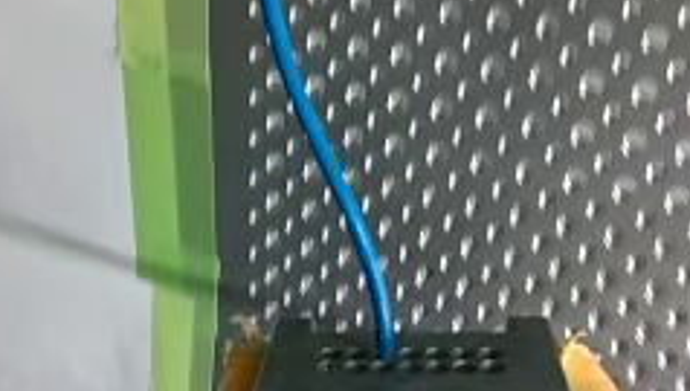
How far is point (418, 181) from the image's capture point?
1.251ft

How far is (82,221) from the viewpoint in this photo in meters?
0.482

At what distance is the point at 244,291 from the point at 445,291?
0.360 feet

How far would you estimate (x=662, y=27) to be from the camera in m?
0.317

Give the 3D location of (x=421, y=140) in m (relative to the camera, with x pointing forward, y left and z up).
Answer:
(0.375, -0.033, 0.024)

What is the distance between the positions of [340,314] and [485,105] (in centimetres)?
13.0

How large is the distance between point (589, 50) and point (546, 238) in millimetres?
80

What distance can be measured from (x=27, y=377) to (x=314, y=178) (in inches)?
10.56

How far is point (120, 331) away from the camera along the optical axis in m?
0.498

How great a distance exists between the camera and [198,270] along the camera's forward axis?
0.454m

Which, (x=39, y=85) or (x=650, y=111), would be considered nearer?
(x=650, y=111)

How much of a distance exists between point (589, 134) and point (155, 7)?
20.8 cm

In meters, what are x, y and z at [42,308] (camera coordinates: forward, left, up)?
(0.523, 0.178, -0.067)

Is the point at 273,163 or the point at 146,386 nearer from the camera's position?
the point at 273,163

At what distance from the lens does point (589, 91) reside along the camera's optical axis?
0.336 metres

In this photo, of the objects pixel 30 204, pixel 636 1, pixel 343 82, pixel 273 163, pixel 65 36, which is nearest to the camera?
pixel 636 1

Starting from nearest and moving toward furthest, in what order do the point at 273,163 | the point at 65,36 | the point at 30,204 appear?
the point at 273,163 → the point at 65,36 → the point at 30,204

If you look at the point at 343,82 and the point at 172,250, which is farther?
the point at 172,250

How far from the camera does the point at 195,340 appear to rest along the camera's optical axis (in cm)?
47.1

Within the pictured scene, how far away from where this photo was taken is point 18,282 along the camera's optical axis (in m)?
0.524

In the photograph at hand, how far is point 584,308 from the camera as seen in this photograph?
0.364 m

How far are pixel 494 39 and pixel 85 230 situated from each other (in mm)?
255

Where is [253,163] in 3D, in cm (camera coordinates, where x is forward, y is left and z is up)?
(41.8, 4.3, 1.5)
